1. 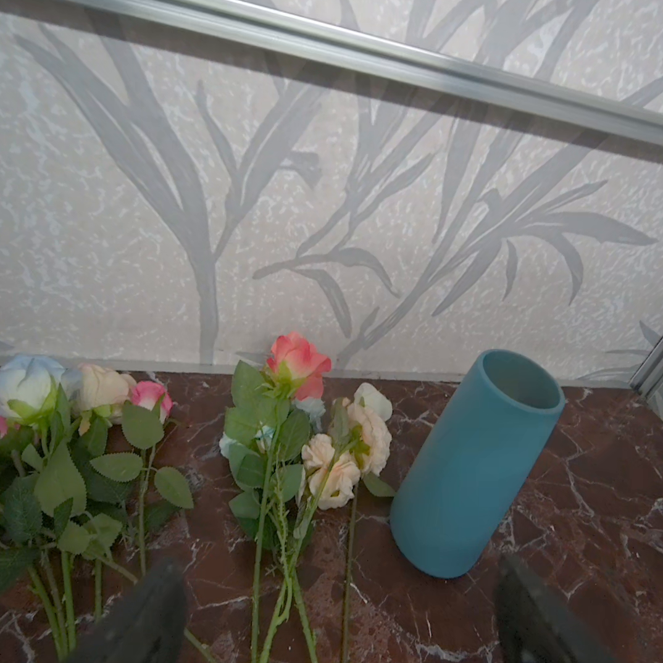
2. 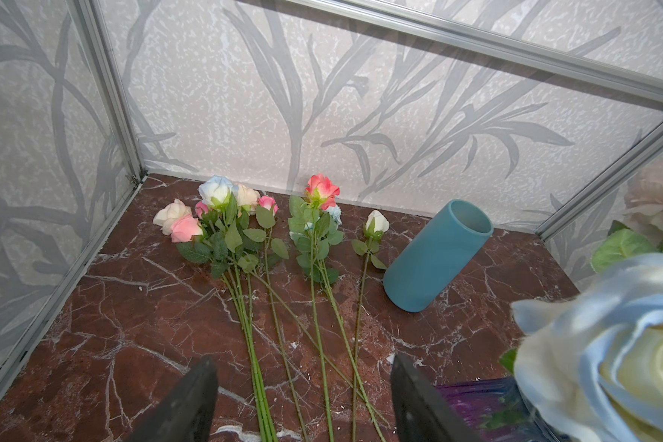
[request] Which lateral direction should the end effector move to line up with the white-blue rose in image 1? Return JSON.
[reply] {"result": "left"}
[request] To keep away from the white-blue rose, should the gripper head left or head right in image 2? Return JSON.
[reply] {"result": "left"}
